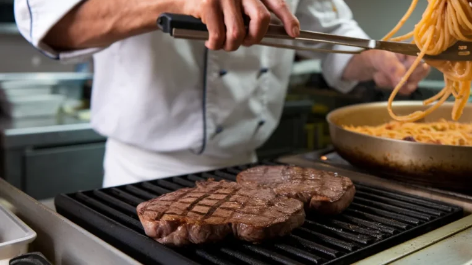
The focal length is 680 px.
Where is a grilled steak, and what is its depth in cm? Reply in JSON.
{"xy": [219, 214], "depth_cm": 73.1}
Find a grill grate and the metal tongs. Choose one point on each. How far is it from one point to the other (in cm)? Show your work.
Grill grate: pixel (299, 247), depth ≈ 71.5 cm
Metal tongs: pixel (278, 33), depth ≈ 77.9 cm
Offset in the image plane ≈ 23.1 cm
Depth offset = 77.9 − 71.5 = 6.4 cm
Distance = √(offset in the image plane² + depth offset²) = √(23.1² + 6.4²) = 24.0 cm
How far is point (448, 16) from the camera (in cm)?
91.8
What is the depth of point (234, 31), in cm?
75.5
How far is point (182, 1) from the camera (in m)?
0.807
